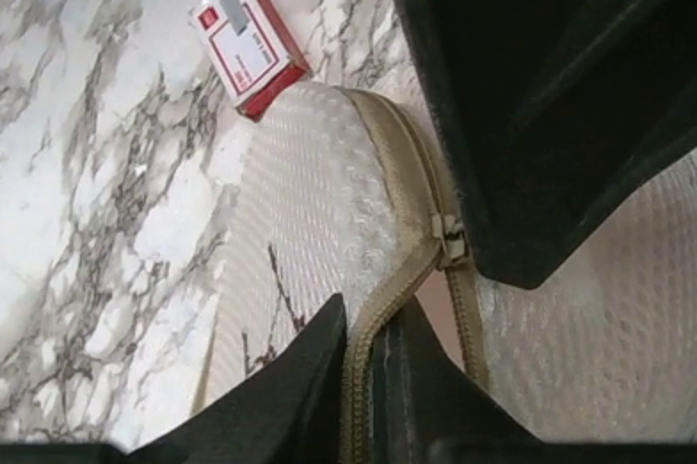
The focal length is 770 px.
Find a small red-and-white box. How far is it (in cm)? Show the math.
Position in the image: (239, 24)
Opposite edges: (212, 63), (281, 23)
Size in the image = √((281 - 212)² + (63 - 23)²) = 80 px
Actual size ≈ 4.0 cm
Depth = focal length × actual size / size in the image = 770 × 4.0 / 80 = 38.5 cm
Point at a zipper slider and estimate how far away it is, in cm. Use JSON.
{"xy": [443, 230], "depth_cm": 13.6}
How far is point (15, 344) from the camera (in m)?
0.429
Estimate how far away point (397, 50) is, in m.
0.342
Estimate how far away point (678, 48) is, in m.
0.104
